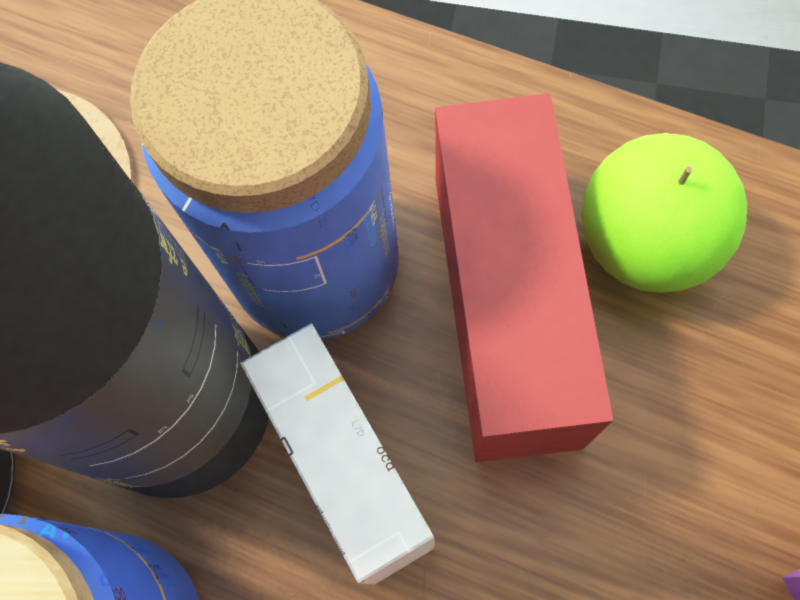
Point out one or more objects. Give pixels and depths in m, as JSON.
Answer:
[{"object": "box", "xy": [338, 457], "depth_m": 0.273}]

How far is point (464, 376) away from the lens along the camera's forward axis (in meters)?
0.347

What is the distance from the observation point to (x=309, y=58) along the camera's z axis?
0.242 metres

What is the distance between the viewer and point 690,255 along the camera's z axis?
1.047 ft

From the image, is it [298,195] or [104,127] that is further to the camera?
[104,127]

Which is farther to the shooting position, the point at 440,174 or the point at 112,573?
the point at 440,174

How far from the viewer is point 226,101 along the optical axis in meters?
0.239

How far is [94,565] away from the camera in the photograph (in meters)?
0.246

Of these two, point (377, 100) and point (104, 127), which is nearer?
point (377, 100)

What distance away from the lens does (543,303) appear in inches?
11.78

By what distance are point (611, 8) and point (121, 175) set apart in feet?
4.135

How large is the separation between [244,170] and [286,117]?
19mm

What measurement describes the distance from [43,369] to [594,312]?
237 mm

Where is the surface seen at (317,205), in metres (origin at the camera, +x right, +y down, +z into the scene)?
(-0.023, -0.026, 0.248)

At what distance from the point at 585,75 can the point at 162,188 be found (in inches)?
8.70

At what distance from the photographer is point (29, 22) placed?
16.40 inches

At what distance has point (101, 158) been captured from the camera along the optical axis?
0.183 meters

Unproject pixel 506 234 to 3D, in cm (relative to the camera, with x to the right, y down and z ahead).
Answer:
(3.7, -2.3, 30.7)
